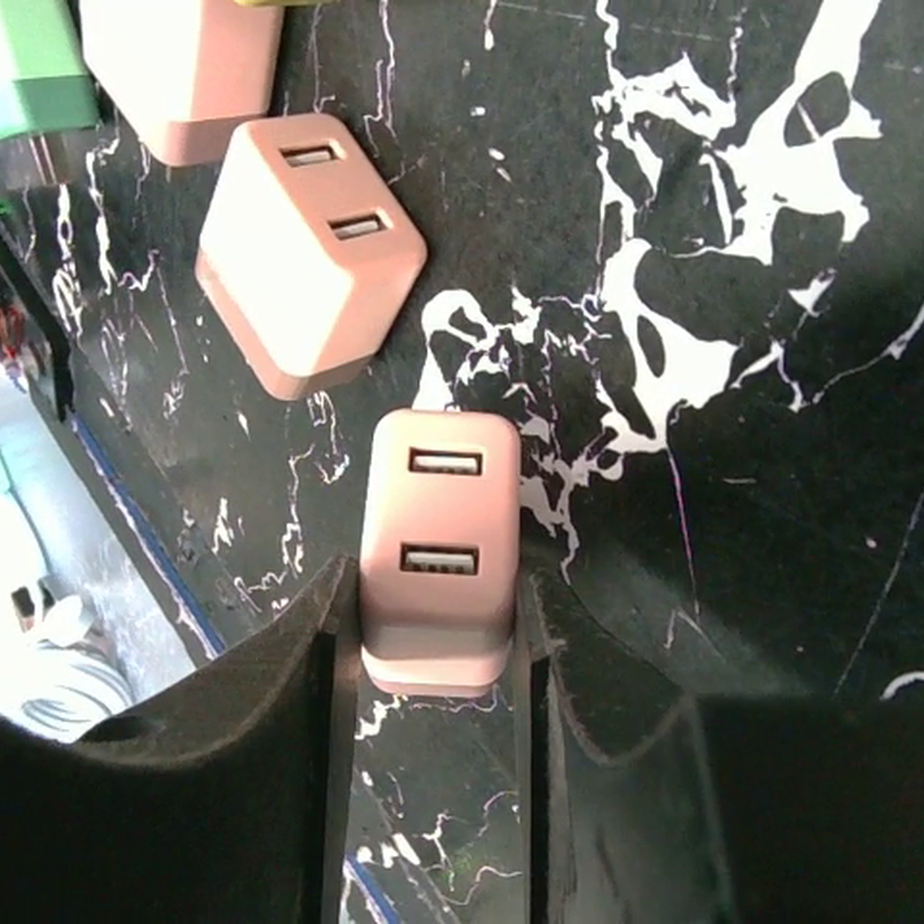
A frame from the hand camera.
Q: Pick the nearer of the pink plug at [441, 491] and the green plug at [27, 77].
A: pink plug
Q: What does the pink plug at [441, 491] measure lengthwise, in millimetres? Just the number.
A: 50
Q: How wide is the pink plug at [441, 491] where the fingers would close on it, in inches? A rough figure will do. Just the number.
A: 1
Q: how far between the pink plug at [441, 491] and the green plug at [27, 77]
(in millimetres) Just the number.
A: 199
